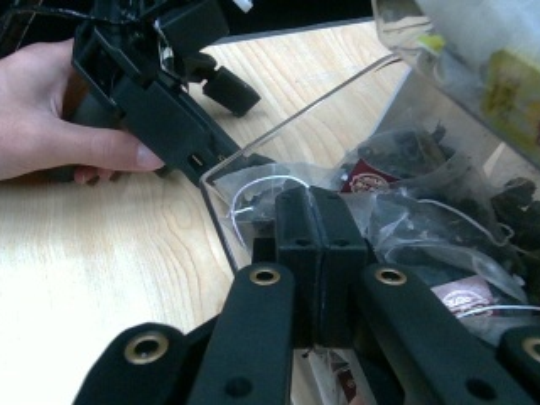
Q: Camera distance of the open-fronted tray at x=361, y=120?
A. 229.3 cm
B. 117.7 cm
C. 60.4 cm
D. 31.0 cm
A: D
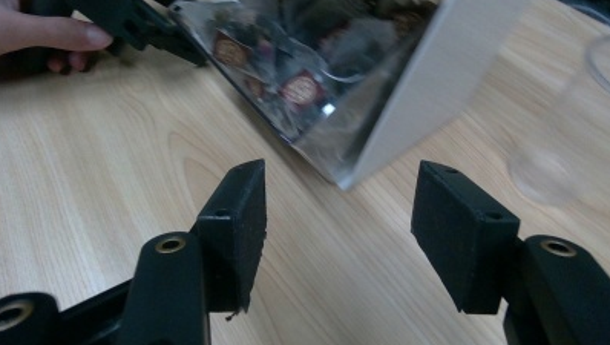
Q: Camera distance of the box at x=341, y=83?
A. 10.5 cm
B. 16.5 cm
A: B
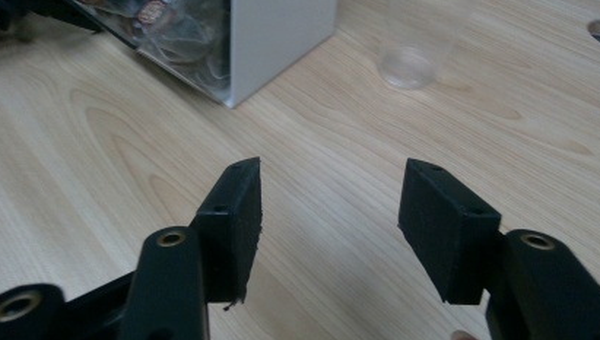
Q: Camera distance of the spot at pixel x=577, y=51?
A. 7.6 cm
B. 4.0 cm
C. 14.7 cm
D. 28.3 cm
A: D
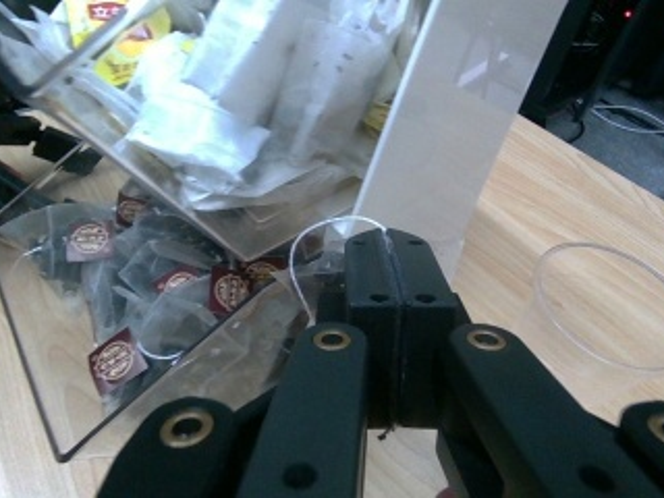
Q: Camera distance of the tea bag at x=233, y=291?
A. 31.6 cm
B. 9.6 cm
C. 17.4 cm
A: C
